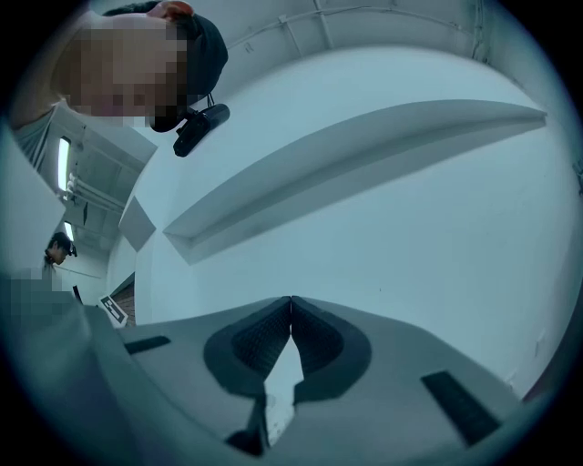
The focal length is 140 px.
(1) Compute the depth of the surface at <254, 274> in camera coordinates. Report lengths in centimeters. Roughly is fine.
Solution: 46 centimeters.
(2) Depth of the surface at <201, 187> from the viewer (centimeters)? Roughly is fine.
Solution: 46 centimeters.
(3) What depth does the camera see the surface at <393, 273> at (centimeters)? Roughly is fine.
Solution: 31 centimeters.
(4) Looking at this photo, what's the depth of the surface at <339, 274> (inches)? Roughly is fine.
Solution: 14 inches.
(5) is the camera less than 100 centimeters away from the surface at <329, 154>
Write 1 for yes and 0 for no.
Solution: 1
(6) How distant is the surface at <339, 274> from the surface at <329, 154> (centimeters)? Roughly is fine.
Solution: 39 centimeters.
